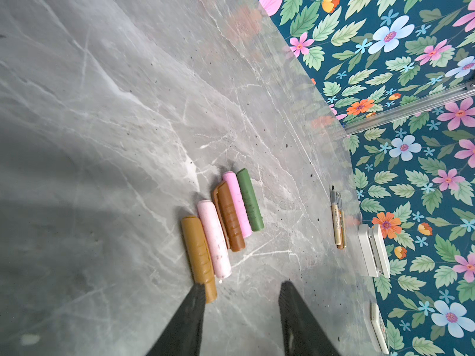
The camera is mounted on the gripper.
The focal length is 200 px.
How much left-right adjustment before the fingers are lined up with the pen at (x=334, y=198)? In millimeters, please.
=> Compared with the fingertips, the pen at (x=334, y=198) sits off to the side by 208 mm to the right.
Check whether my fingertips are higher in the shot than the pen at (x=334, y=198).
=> No.
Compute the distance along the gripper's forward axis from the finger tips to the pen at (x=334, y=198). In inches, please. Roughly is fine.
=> Depth-wise, along the approach, the pen at (x=334, y=198) lies in front of the fingers by 13 in.
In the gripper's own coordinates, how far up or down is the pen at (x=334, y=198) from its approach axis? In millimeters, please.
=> The gripper's vertical error to the pen at (x=334, y=198), expressed in its own frame, is 149 mm down.
